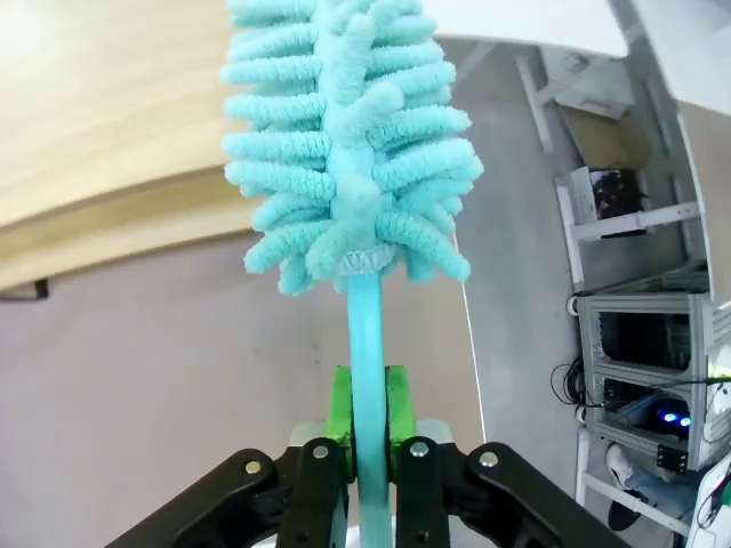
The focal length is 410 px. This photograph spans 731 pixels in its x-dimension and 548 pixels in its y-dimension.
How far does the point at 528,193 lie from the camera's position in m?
1.60

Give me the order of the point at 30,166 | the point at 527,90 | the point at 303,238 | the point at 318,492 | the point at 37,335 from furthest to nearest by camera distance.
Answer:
the point at 527,90 > the point at 37,335 > the point at 30,166 > the point at 303,238 > the point at 318,492

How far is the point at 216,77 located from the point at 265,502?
0.640ft

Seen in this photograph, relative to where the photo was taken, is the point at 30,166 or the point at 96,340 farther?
the point at 96,340

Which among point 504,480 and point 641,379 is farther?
point 641,379

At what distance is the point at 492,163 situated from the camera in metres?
1.57

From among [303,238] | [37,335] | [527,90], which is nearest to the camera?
[303,238]

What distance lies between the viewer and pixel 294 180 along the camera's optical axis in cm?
10.8

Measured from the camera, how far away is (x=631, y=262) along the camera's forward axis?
1727 mm

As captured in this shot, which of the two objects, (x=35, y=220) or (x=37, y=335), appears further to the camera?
(x=37, y=335)

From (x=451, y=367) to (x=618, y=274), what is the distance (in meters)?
1.54

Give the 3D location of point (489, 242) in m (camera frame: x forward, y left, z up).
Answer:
(1.566, -0.460, 0.149)

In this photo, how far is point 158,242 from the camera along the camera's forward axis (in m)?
0.33

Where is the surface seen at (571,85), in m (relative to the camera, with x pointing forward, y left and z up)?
(1.402, -0.804, 0.787)

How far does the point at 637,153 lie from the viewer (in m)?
1.73

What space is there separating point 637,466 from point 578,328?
685mm

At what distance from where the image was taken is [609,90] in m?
1.58

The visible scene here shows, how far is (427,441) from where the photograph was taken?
0.10 meters

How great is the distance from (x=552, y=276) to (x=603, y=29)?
3.648 ft

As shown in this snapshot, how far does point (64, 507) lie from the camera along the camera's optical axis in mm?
445

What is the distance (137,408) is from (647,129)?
8.301 feet

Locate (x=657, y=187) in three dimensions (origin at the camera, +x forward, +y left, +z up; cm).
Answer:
(182.9, -154.5, 50.3)

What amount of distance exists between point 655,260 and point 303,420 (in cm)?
200.2
